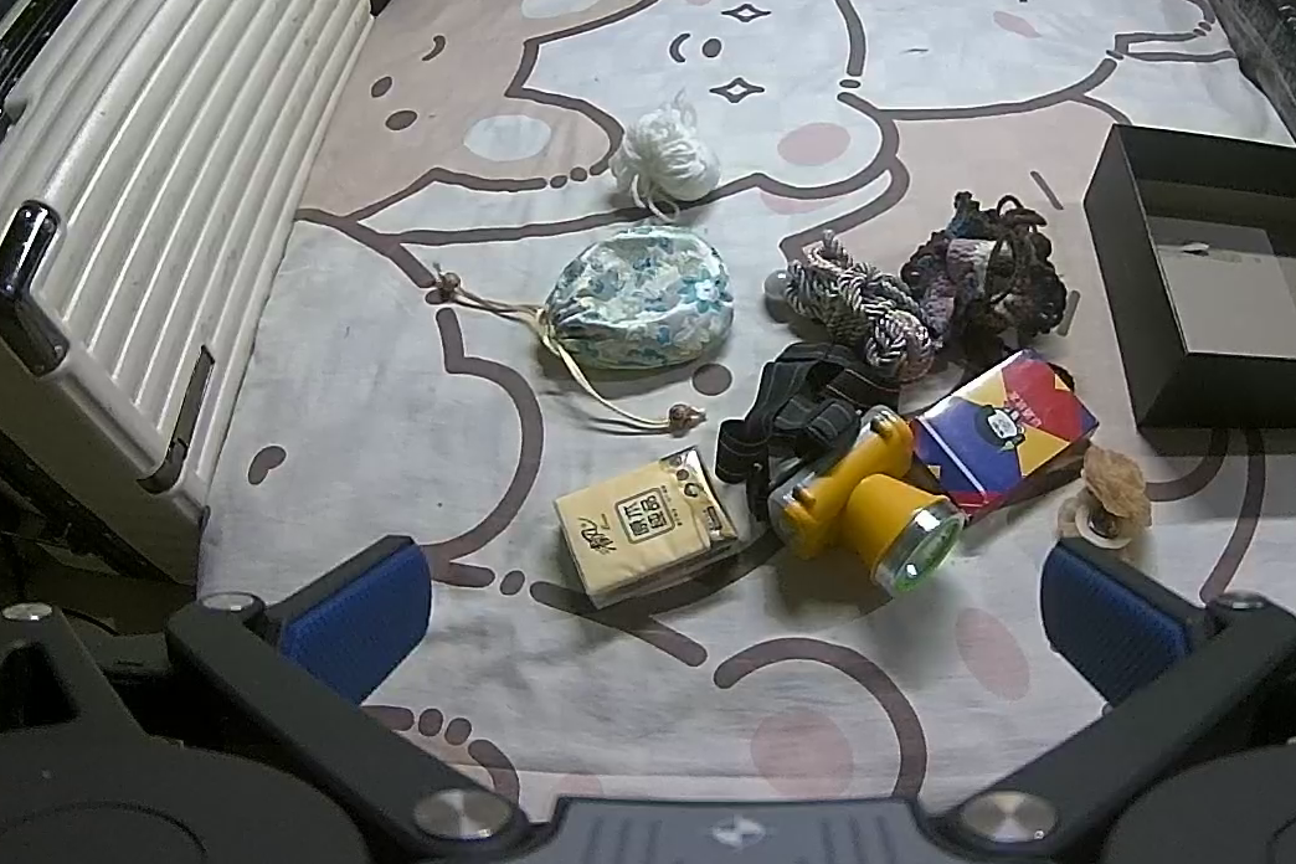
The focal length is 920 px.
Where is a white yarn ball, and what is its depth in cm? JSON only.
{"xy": [664, 160], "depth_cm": 55.1}
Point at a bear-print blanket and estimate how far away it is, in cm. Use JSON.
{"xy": [864, 76], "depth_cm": 65.6}
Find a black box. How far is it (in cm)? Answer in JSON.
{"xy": [1265, 294], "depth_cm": 53.4}
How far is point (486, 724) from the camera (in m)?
0.390
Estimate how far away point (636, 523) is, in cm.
42.2
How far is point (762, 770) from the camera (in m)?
0.378
